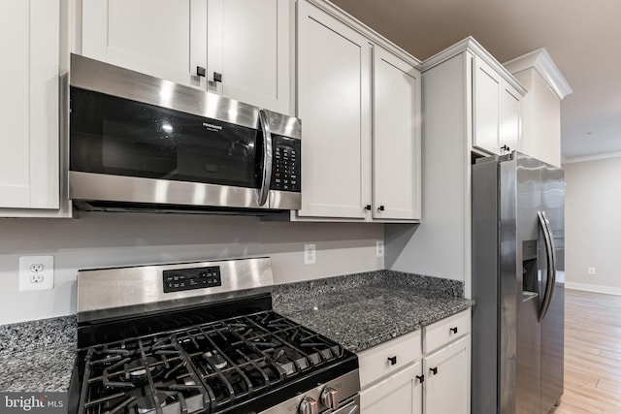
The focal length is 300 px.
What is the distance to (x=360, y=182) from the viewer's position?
1.67 m

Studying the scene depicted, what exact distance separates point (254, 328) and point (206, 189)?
61 centimetres

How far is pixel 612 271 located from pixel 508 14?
238 inches

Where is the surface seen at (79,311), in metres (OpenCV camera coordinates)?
(-0.81, 0.37, 1.06)

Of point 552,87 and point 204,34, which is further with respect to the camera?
point 552,87

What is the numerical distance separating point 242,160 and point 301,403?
2.85ft

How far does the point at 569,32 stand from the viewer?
7.36 feet

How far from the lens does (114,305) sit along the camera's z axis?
112 centimetres

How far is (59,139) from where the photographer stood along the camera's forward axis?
905 millimetres

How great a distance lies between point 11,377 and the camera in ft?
2.85

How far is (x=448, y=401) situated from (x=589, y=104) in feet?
13.0

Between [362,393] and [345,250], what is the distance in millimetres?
943

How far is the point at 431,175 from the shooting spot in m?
2.03

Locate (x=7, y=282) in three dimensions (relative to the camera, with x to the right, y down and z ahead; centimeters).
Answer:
(-103, 26, 103)

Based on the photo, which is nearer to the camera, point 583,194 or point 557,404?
point 557,404

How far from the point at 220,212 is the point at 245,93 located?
0.53 meters

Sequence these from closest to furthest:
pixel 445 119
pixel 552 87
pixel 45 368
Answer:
pixel 45 368
pixel 445 119
pixel 552 87

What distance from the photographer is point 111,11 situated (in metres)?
0.96

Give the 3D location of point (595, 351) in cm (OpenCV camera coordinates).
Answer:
(303, 154, 322)

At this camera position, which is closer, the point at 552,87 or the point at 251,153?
the point at 251,153

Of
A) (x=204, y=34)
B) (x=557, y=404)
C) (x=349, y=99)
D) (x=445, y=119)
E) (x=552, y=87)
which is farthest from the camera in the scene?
(x=552, y=87)

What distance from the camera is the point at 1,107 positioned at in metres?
0.82

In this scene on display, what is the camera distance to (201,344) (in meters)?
1.12
